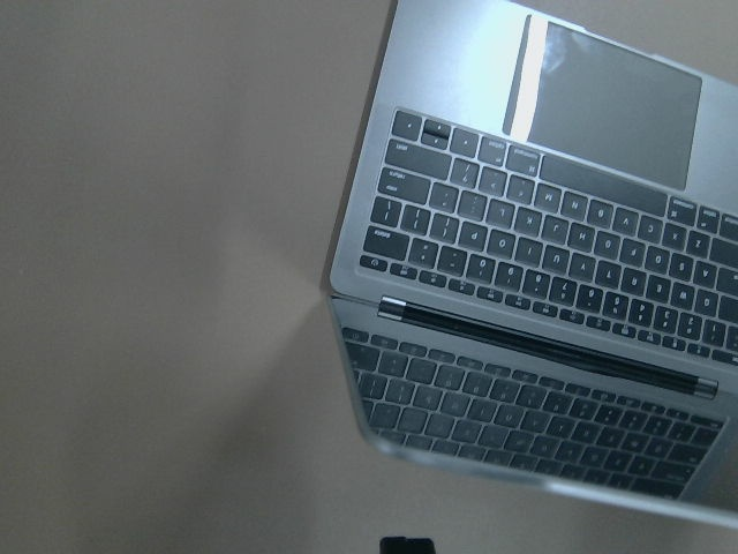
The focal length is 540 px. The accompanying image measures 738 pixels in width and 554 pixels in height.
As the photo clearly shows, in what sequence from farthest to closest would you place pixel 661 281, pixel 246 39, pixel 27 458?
pixel 661 281 → pixel 246 39 → pixel 27 458

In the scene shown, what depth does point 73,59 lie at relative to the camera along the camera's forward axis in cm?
31.0

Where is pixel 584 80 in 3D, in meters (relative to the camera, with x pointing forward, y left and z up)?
(0.359, -0.144, 0.134)

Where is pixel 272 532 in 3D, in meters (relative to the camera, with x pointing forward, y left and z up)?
(0.311, 0.056, -0.147)

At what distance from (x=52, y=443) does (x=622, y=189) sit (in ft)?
1.245

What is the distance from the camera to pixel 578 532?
1.123 feet

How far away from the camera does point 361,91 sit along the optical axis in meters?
0.339

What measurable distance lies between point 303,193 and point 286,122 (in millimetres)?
45

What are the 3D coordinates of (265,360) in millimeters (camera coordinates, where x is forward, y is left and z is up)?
(317, 61, -48)

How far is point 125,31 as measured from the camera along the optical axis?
12.45 inches

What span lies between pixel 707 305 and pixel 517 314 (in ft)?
0.453

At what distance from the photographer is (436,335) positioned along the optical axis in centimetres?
30.9

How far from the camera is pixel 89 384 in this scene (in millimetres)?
300

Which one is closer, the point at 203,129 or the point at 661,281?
the point at 203,129

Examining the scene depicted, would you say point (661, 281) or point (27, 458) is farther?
point (661, 281)

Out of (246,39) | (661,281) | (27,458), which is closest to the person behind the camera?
(27,458)

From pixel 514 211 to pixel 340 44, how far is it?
15.3 centimetres

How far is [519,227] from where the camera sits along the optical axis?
1.118 feet

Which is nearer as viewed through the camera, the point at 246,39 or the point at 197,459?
the point at 197,459

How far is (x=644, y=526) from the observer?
0.350 m

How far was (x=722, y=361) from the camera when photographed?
1.184 ft

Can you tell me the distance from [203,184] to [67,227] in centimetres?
7.9

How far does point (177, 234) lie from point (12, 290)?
93 millimetres
